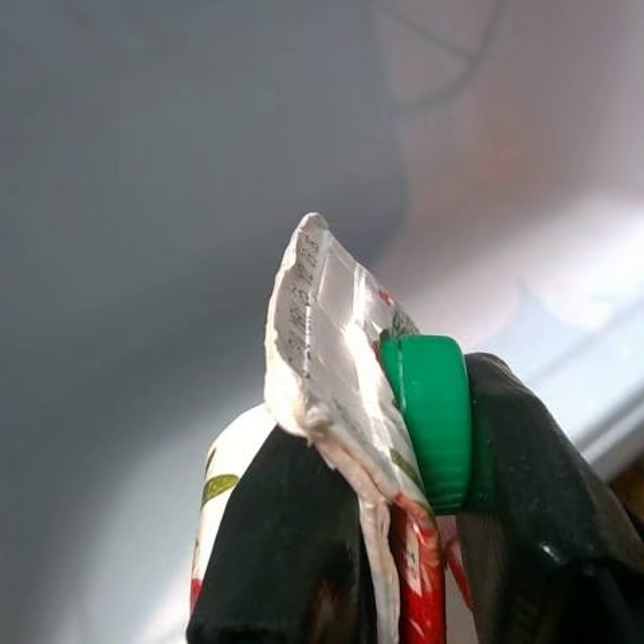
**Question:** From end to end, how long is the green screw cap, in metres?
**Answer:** My estimate is 0.024 meters.

